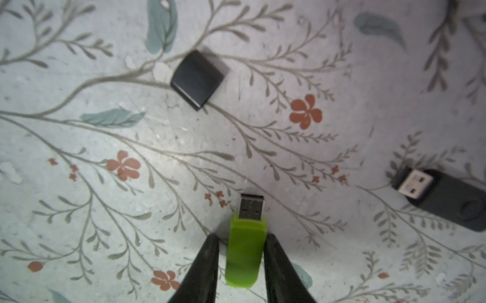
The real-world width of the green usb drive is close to 0.019 metres.
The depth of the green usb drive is 0.086 metres.
